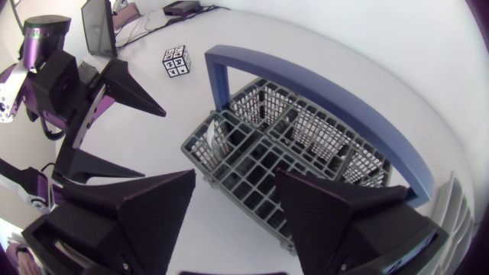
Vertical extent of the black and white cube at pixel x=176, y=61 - 6.0 cm
